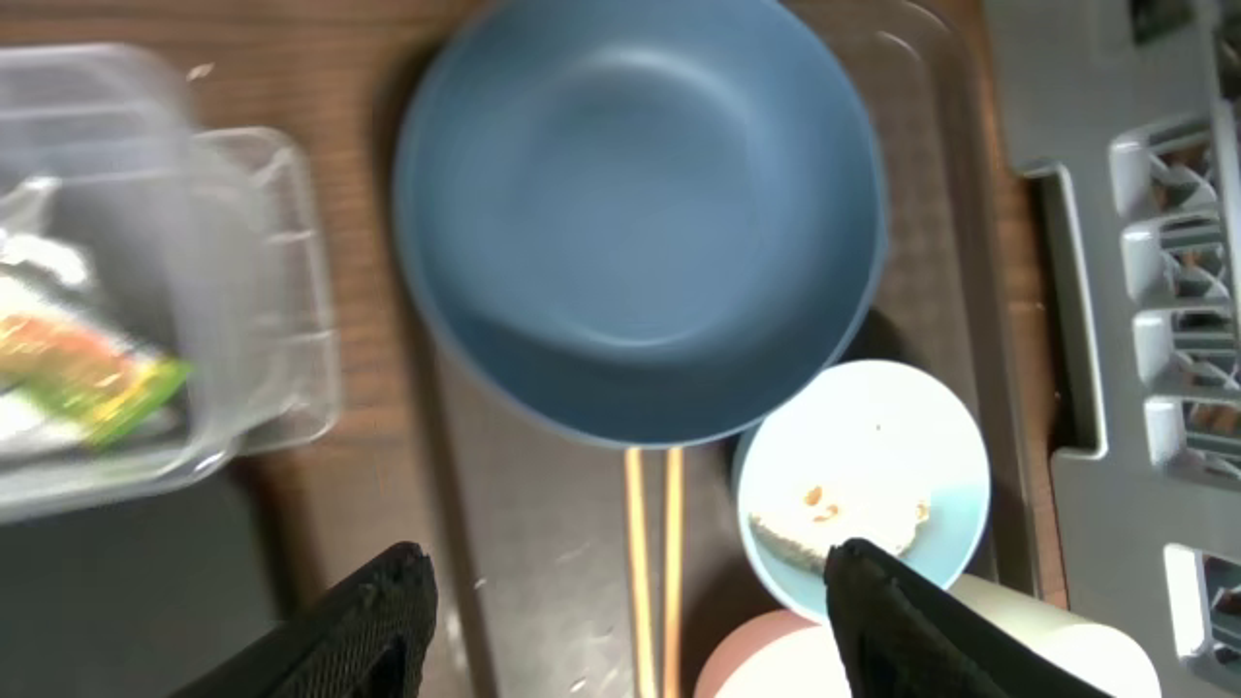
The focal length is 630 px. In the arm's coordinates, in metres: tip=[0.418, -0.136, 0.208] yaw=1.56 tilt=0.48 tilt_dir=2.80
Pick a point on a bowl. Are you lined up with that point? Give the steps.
Bowl: at (877, 435)
Spot straight below the gripper: (555, 435)
Offset right in the image ≈ 0.161 m
Offset up in the image ≈ -0.008 m
Image right, in the arm's axes = (cos(yaw), sin(yaw)) = (cos(1.56), sin(1.56)) = (0.011, 1.000)
Image up, in the arm's axes = (-sin(yaw), cos(yaw)) = (-1.000, 0.011)
Move = offset right × image right + offset up × image up = 0.161 × (0.011, 1.000) + (-0.008) × (-1.000, 0.011) = (0.010, 0.161) m
Goal = tip + move = (0.418, -0.136) + (0.010, 0.161) = (0.428, 0.025) m
Distance to move = √(0.010² + 0.161²) = 0.161 m
Lined up (within 0.02 m)? 0.161 ≥ 0.02, so no
